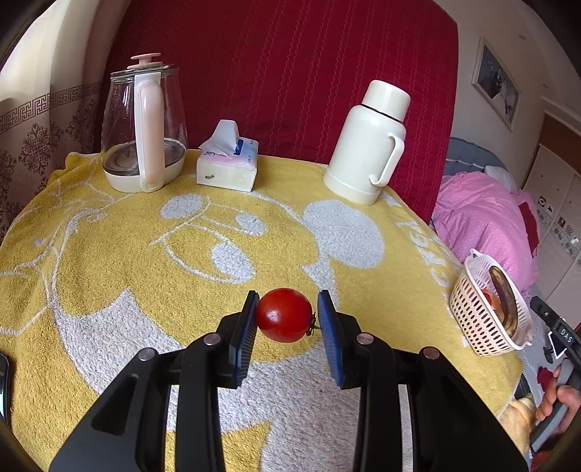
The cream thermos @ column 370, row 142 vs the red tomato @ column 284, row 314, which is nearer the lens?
red tomato
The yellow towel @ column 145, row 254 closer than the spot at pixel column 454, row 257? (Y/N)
Y
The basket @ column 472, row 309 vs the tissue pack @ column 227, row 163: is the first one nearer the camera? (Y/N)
Y
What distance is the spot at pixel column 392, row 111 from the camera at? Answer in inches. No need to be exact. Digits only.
13
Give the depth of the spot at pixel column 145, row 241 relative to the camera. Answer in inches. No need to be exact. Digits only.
8
